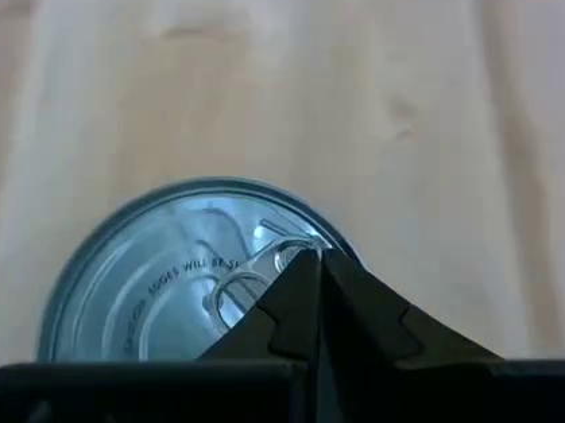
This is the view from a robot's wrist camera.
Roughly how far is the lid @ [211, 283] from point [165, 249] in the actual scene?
0.016 meters
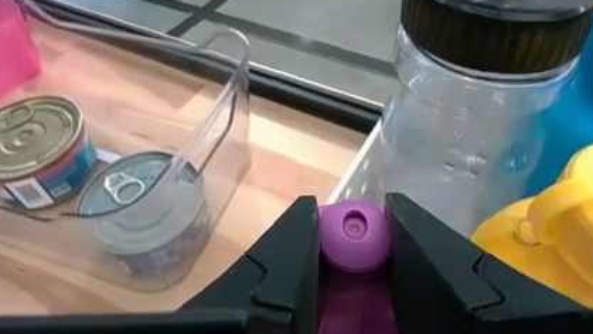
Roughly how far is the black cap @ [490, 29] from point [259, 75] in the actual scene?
0.315 meters
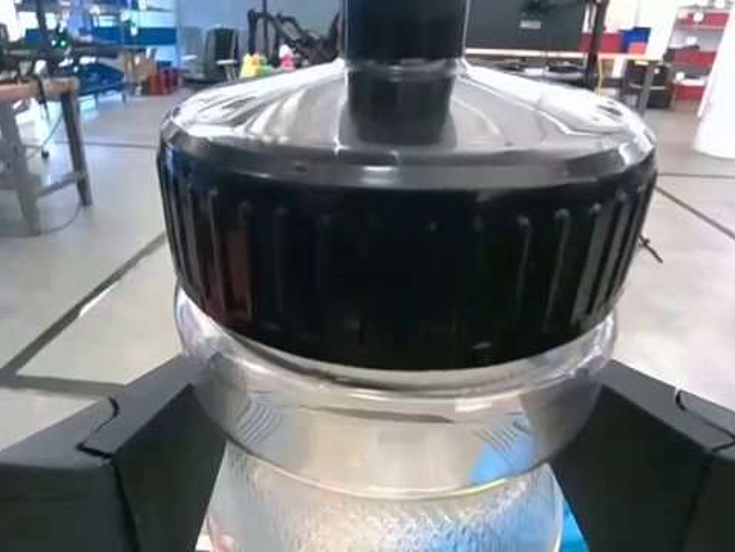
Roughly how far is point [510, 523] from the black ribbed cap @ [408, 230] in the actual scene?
0.058 meters
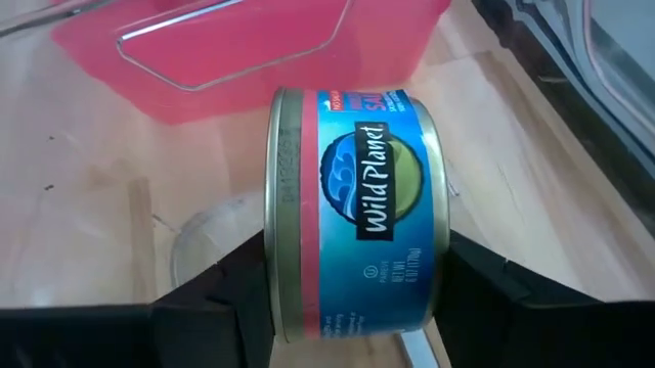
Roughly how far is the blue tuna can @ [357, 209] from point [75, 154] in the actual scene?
0.195 meters
